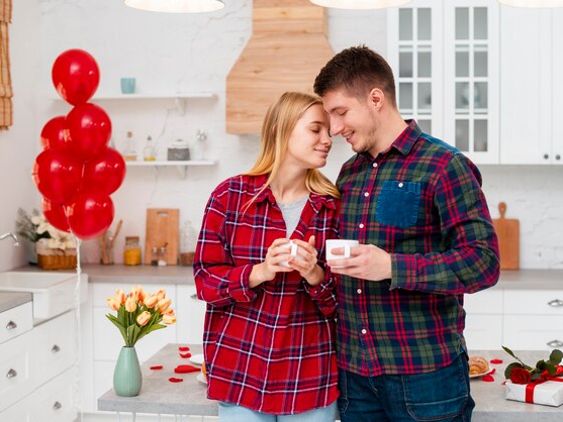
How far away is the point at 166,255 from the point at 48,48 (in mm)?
1486

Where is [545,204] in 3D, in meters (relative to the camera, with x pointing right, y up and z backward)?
(1.53, 0.04, -4.74)

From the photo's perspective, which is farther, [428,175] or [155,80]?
[155,80]

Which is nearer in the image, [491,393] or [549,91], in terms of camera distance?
[491,393]

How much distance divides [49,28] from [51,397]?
226 centimetres

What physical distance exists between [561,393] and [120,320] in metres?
1.30

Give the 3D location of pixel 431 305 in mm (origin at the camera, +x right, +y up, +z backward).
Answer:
(389, -246, -2121)

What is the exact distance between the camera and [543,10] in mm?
4214

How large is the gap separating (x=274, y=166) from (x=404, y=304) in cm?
53

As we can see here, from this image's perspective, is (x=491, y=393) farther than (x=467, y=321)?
No

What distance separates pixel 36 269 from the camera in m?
4.72

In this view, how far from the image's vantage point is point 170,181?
5.00 metres

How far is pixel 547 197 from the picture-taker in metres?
4.73

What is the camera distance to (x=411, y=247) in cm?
211

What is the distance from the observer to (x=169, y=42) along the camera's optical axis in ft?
16.2

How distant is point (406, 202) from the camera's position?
207 cm

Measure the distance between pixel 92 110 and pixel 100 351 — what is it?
1488 millimetres

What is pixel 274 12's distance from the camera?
4457mm

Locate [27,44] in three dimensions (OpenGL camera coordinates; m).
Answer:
(-1.52, 1.00, -4.90)

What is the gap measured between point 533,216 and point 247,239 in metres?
2.96

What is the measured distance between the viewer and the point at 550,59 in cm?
426
